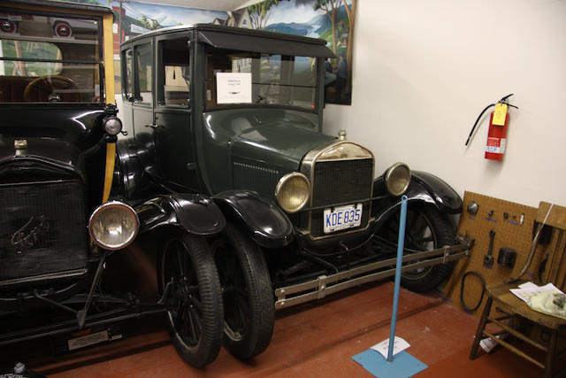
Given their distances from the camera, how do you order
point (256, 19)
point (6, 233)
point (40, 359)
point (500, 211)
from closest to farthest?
point (6, 233)
point (40, 359)
point (500, 211)
point (256, 19)

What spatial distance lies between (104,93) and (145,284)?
143 centimetres

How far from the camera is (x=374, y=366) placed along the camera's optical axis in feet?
7.81

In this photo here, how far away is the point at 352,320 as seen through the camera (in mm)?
2885

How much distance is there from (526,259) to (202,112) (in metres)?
2.41

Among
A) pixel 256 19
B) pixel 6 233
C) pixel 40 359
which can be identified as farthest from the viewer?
pixel 256 19

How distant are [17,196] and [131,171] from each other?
1.84 m

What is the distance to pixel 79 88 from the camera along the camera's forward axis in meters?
2.84

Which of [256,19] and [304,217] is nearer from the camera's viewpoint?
[304,217]

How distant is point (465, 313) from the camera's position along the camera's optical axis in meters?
3.04

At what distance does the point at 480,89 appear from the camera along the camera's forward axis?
2920 mm

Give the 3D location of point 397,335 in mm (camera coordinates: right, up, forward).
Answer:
(753, -966, 2721)

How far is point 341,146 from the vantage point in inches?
103

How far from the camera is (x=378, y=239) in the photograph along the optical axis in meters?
3.33

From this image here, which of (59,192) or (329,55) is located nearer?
(59,192)

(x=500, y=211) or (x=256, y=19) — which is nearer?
(x=500, y=211)

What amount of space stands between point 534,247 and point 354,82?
6.96ft

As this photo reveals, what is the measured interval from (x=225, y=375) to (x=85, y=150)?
1.72 meters

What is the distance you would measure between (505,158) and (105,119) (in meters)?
2.75

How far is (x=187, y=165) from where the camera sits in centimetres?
321

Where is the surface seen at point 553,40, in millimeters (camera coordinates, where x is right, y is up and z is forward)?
(1639, 902, 2510)

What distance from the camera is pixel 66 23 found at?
9.01 ft

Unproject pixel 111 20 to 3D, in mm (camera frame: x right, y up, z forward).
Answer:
(-1186, 1165, 2867)
